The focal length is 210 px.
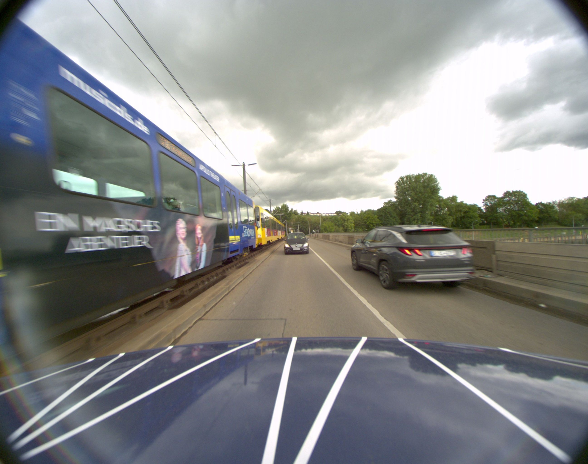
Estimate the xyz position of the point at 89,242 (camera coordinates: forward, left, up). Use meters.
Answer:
(2.41, 2.39, -0.10)

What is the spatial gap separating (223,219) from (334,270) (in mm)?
4770

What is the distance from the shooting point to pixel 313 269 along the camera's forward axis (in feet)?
29.3

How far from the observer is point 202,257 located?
17.1 feet

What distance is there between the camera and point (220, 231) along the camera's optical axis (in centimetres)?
662

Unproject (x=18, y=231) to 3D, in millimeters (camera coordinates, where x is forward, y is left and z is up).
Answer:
(1796, 2409, 25)

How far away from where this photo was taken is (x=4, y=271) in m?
1.70

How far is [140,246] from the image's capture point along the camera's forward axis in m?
3.19

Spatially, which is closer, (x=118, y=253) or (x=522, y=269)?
(x=118, y=253)

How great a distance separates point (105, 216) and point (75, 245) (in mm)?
546

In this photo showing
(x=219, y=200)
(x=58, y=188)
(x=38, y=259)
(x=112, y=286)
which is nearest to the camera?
(x=38, y=259)

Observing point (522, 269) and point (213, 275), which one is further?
point (213, 275)

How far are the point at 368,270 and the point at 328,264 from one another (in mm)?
3687

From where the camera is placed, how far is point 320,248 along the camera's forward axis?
64.7 feet

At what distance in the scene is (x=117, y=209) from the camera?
335 cm

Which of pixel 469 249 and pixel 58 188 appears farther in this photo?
pixel 469 249

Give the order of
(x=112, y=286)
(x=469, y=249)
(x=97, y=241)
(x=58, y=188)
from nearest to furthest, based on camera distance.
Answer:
(x=58, y=188) → (x=97, y=241) → (x=112, y=286) → (x=469, y=249)

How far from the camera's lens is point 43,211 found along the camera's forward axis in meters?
2.00

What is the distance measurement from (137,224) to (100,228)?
1.88ft

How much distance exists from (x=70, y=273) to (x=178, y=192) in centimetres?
648

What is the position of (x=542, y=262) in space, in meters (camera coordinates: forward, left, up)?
(4.24, -5.09, -0.58)

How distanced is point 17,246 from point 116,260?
0.99 m

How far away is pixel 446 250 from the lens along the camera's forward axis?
3.75 m
